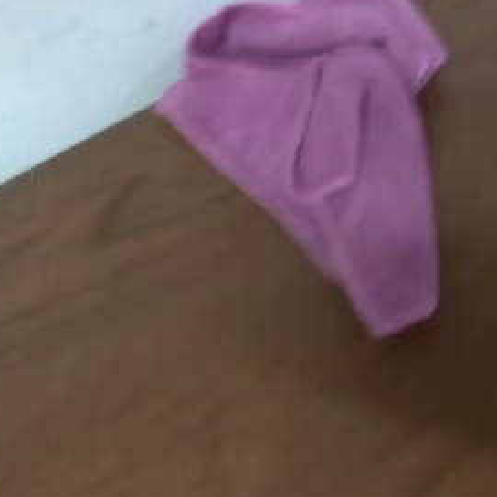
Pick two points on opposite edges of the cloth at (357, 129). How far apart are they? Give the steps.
True size ≈ 13.5 cm
Edges: (271, 212), (442, 48)
Apparent size = √((442 − 271)² + (212 − 48)²) = 237 px
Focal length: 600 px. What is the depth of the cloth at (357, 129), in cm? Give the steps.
Depth = focal length × true size ÷ apparent size = 600 × 13.5 ÷ 237 = 34.2 cm
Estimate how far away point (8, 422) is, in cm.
31.6
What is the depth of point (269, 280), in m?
0.314
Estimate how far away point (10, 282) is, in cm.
37.0
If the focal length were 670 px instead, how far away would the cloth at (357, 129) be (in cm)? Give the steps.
Depth = focal length × true size ÷ apparent size = 670 × 13.5 ÷ 237 = 38.2 cm
